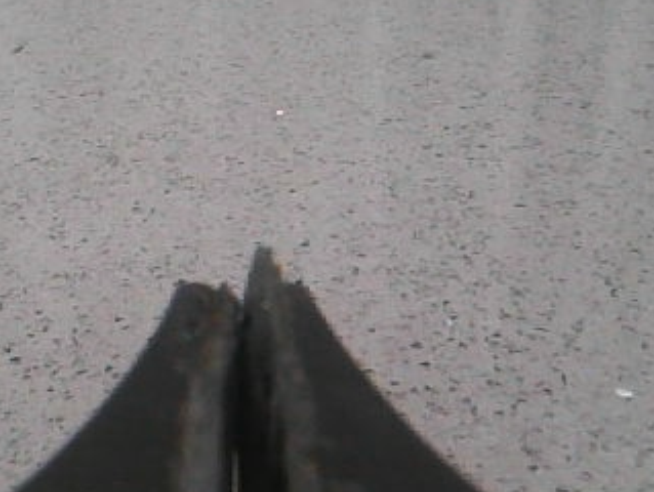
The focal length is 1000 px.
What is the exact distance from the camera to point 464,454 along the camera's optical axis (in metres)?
0.23

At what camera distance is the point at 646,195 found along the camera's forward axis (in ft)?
1.07

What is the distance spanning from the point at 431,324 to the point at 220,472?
0.18 metres

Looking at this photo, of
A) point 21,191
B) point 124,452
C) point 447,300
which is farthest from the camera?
point 21,191

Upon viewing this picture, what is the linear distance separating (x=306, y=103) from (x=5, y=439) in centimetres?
19.9

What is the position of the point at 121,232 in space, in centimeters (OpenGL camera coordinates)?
(-6.2, 0.4, -30.0)

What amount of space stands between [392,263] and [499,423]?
6.7 cm

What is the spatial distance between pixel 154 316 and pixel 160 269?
22mm

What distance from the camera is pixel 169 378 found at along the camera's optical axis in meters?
0.10

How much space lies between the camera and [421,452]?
0.08 meters

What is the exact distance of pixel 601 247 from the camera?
0.30 m

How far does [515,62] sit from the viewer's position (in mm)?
424

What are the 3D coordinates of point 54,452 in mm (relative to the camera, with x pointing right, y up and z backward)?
(-59, -44, -220)

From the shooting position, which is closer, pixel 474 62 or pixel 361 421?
pixel 361 421

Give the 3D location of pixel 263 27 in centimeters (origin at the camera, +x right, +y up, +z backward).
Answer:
(-2.9, 10.1, -46.0)

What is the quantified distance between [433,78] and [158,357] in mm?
323

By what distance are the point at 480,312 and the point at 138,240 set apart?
100 millimetres

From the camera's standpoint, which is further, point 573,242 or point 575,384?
point 573,242

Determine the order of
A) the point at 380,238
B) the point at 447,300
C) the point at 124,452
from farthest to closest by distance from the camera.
the point at 380,238 → the point at 447,300 → the point at 124,452

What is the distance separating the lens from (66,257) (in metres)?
0.29

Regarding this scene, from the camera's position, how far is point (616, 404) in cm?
24.1

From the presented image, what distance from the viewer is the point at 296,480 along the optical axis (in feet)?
0.27

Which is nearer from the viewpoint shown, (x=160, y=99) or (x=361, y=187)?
(x=361, y=187)
